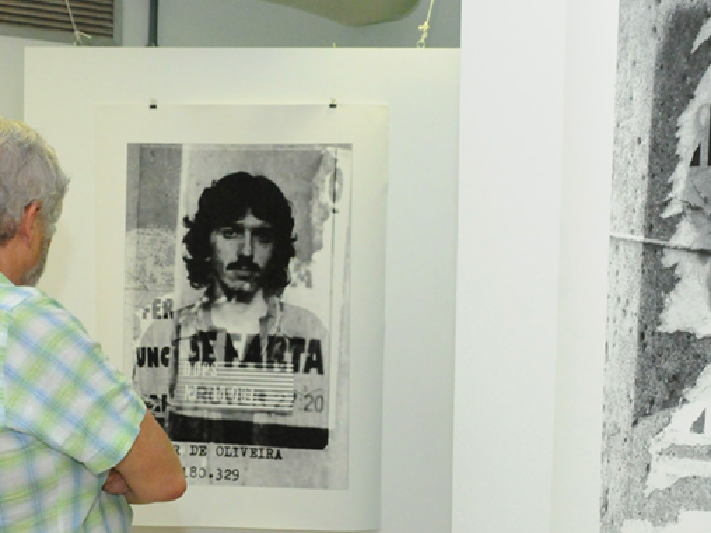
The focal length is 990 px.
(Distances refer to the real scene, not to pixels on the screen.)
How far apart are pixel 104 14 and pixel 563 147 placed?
106 inches

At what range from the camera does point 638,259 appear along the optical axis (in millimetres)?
1048

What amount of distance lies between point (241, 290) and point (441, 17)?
147 cm

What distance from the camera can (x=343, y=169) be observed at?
8.78 ft

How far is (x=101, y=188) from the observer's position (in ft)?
8.98

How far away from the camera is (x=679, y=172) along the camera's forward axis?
3.31 feet

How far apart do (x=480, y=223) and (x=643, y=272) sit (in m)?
0.34

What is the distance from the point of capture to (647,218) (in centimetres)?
104

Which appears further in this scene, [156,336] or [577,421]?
[156,336]

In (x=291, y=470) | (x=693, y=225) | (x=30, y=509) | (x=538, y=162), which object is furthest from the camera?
(x=291, y=470)

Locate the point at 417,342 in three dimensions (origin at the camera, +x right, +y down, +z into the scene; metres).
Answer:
(0.17, 0.21, 2.70)

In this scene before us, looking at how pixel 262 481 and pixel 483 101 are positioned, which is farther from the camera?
pixel 262 481

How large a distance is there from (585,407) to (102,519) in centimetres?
95

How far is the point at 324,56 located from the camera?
2720 millimetres

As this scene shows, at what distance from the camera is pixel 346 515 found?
2.67 meters

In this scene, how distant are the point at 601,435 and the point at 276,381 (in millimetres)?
1658

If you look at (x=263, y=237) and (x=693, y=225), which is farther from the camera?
(x=263, y=237)

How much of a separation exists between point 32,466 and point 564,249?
2.97 feet

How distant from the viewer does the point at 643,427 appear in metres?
1.04

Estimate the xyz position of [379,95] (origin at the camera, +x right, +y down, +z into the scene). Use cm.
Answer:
(7, -46, 269)

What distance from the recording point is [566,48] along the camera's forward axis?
3.89 ft

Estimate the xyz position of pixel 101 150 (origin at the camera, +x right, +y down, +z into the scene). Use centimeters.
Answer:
(-68, -31, 274)

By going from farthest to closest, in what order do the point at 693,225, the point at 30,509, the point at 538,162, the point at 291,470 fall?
the point at 291,470 → the point at 30,509 → the point at 538,162 → the point at 693,225
